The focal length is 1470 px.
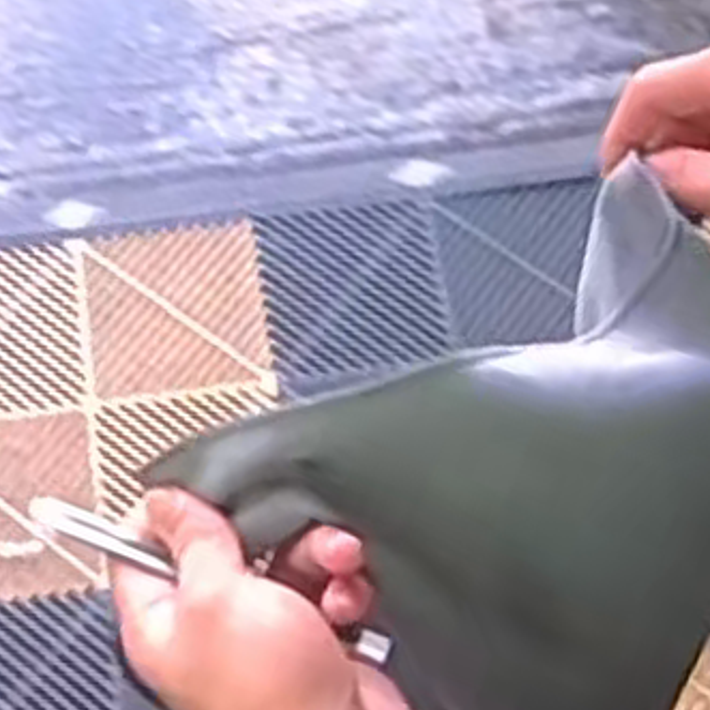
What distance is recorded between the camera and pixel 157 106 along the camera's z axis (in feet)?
5.688

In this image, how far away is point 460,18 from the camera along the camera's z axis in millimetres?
1799

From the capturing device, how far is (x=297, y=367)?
158.7 cm

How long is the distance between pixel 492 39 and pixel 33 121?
1.839 feet

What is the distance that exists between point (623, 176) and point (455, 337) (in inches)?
40.85

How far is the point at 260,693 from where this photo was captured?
45.0 cm

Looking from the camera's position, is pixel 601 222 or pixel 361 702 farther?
pixel 601 222

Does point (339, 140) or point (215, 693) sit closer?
point (215, 693)

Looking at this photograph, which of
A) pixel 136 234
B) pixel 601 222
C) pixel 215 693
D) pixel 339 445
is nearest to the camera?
pixel 215 693

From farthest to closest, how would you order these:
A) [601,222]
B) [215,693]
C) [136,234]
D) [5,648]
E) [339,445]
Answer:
[136,234]
[5,648]
[601,222]
[339,445]
[215,693]

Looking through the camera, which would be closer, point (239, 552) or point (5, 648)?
point (239, 552)

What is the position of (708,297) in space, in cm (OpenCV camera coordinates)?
(13.3, -2.2, 55.9)

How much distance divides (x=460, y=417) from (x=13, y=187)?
1.241 metres

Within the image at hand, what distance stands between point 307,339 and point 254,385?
84 millimetres

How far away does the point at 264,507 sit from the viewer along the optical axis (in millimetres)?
513

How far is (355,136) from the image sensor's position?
5.641ft

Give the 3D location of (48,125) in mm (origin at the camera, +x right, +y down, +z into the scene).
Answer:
(-361, -270, 1709)

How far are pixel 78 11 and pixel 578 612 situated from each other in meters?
1.386

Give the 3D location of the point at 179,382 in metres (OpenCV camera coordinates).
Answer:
(-0.190, 0.030, 1.575)

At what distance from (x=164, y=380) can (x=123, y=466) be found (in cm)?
13.4

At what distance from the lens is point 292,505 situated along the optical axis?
20.18 inches

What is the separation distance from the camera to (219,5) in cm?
180.2

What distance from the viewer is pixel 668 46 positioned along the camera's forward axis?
5.818 feet
